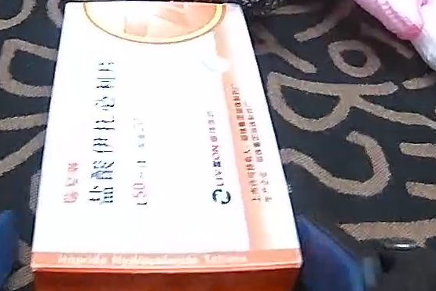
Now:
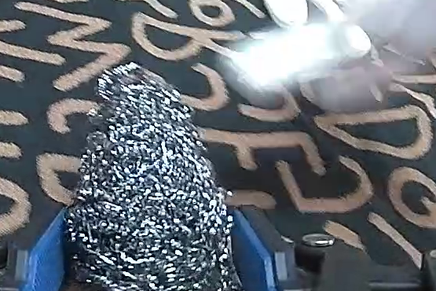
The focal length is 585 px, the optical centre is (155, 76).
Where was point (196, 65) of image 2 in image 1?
[349, 135]
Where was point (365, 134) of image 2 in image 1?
out of view
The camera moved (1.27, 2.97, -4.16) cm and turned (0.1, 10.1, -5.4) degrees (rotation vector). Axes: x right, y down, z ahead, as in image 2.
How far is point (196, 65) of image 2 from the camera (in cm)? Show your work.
Same point in image 1: (349, 135)
Lens distortion: too large to triangulate
Estimated depth: about 24.3 cm
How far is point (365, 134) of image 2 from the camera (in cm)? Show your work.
Same point in image 1: out of view, so can't triangulate
Estimated depth: about 23.1 cm
